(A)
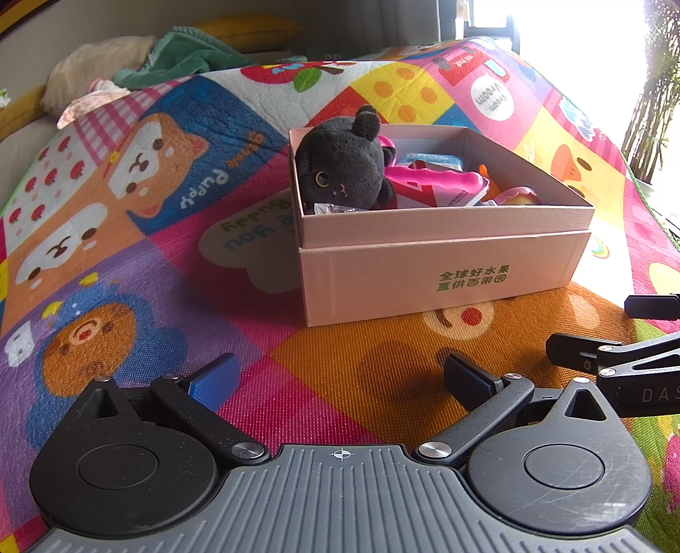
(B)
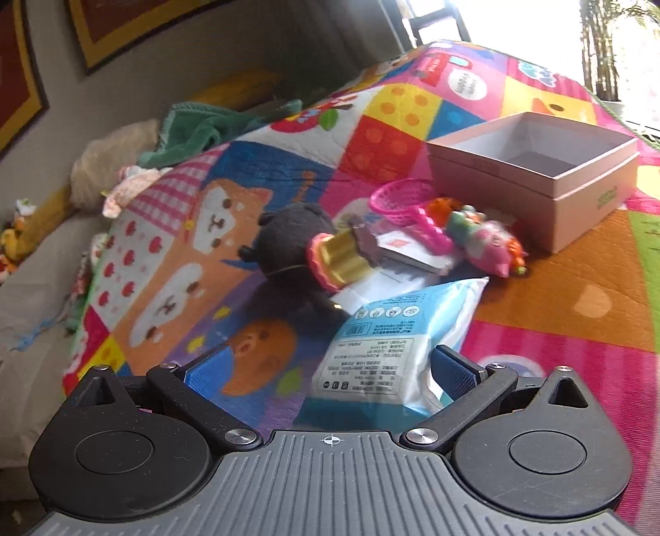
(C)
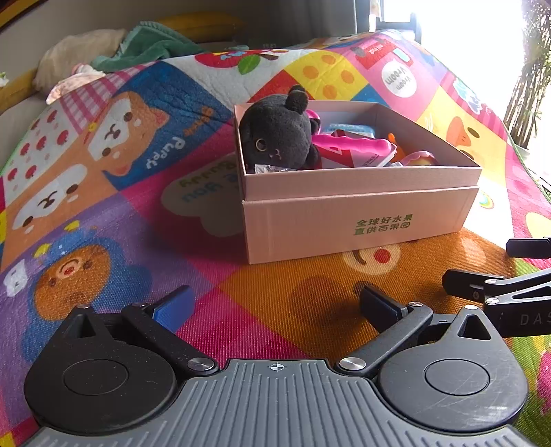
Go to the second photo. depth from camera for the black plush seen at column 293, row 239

about 27.1 cm

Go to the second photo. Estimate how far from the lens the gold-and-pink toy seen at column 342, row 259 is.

about 24.4 cm

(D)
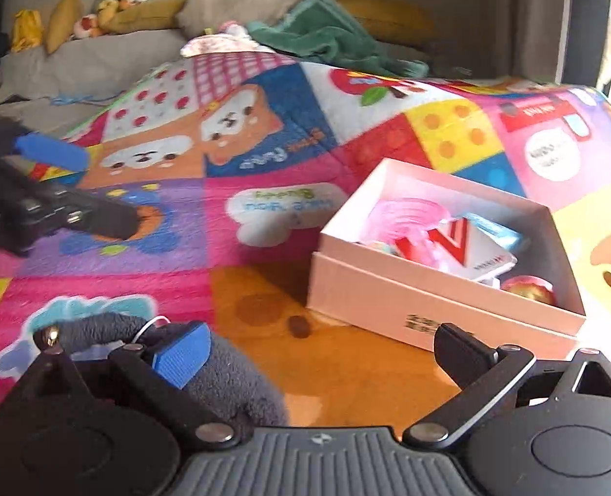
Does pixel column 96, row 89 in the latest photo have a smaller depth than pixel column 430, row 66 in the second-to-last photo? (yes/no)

no

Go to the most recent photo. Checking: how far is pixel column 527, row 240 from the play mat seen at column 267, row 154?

about 36.1 cm

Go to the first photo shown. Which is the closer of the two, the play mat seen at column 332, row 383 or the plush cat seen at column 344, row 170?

the play mat

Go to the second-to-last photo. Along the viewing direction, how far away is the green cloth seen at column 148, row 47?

about 60.9 cm

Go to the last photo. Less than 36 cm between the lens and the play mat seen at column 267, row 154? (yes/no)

no

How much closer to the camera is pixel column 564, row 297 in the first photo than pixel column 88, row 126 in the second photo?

63.2 cm

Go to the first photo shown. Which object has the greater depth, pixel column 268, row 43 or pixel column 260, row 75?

pixel column 268, row 43

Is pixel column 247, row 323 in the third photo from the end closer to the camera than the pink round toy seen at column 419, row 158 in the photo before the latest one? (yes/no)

no

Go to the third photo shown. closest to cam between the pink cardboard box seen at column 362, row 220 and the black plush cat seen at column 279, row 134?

the pink cardboard box

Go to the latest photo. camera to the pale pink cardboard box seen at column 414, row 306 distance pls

about 23.6 cm

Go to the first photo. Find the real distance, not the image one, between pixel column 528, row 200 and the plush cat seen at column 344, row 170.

about 13.6 cm

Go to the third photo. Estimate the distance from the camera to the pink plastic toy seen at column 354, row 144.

about 21.8 cm

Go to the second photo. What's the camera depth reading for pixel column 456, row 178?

about 31.2 cm

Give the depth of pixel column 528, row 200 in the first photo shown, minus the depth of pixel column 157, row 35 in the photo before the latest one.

-40.9 cm

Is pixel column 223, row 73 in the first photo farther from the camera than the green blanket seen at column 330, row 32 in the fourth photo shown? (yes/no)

no

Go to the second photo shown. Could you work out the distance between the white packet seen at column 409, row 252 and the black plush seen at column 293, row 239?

about 10.1 cm

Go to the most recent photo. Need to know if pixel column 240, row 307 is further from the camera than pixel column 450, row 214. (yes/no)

no

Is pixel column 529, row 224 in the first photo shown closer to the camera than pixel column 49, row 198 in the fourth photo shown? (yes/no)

no

